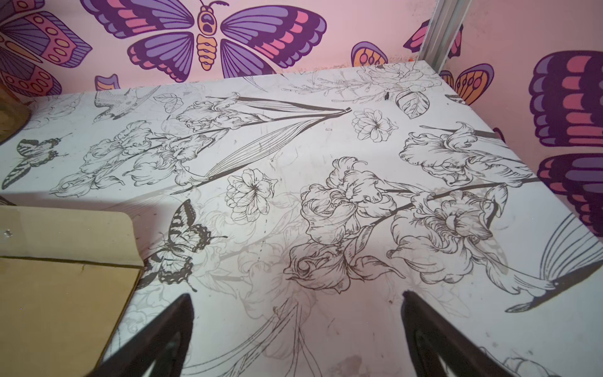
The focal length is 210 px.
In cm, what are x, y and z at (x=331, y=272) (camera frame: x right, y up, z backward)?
(2.8, -6.5, -17.0)

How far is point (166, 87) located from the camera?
365 millimetres

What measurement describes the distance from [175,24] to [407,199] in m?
0.418

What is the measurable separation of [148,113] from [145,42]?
13.0 centimetres

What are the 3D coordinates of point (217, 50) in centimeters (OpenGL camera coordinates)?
(-13.8, 22.0, -37.2)

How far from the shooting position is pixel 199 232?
0.197 metres

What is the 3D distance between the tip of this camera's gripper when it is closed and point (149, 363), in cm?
5.5

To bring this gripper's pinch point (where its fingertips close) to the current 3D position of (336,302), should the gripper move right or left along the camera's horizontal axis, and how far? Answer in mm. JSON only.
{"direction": "right", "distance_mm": 29}

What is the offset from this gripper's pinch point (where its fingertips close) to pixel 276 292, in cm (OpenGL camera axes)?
(-1.6, -2.7, -6.8)

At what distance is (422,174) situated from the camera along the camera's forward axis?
0.224 meters

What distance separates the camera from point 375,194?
0.213 metres

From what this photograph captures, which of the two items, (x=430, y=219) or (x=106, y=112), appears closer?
(x=430, y=219)

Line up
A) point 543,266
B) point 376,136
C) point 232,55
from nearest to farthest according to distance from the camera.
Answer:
point 543,266, point 376,136, point 232,55

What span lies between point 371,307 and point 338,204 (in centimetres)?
8.6

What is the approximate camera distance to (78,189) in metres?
0.237

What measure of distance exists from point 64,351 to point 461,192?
0.346m

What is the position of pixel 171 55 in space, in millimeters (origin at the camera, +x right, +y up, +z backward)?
(-217, 212, -371)

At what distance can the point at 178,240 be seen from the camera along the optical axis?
19.4cm

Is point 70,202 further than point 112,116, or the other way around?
point 112,116

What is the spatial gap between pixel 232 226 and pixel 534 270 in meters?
0.247

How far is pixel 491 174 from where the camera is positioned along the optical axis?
21.9 cm

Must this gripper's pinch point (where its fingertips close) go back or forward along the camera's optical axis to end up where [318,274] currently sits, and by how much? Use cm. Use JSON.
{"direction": "forward", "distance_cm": 7.4}

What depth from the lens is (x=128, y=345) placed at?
0.221 ft

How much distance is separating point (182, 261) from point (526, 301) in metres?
0.265

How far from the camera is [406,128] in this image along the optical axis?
270 millimetres

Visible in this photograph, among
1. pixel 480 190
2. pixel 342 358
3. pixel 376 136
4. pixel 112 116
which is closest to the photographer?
pixel 342 358
